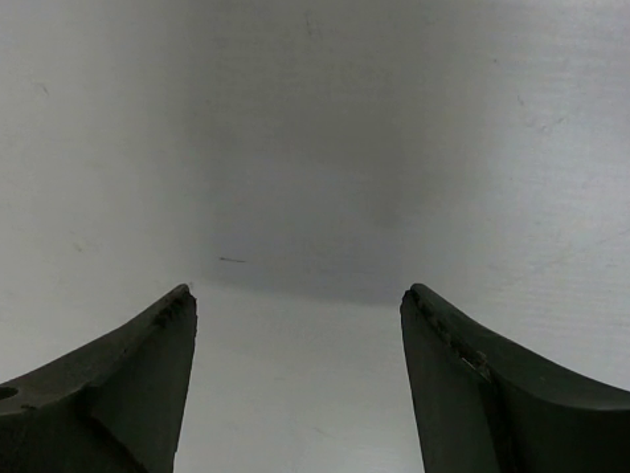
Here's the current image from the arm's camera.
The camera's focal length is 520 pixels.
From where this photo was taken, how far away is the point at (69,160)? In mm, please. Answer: I'd say 172 millimetres.
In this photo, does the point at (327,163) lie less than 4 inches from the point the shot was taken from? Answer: nope
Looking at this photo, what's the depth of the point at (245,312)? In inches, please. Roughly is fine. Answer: It's about 8 inches away.
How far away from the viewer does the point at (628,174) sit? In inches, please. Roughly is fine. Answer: Around 6 inches.
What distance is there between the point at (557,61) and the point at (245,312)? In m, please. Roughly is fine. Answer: The distance is about 0.13 metres.
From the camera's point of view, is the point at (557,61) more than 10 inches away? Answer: nope
